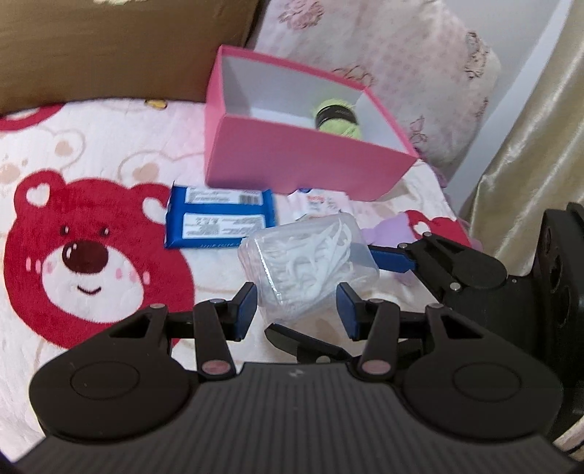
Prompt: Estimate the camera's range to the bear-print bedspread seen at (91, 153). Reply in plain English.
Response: Close to 27.8 cm.

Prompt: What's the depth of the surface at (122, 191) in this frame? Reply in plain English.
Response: Roughly 27.3 cm from the viewpoint.

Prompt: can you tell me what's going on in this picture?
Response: a black gripper is holding a shiny clear plastic-looking item over a bear-print bedspread, with a blue and white packet and an open pink box nearby.

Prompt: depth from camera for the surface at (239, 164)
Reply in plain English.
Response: About 30.0 cm.

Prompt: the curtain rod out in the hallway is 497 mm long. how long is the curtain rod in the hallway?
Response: 497 mm

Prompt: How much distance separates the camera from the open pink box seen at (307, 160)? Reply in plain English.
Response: The camera is 32.0 cm from the open pink box seen at (307, 160).

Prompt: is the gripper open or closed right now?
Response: the gripper is open, with its fingers apart around a shiny clear plastic-looking item.

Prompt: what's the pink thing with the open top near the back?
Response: an open box

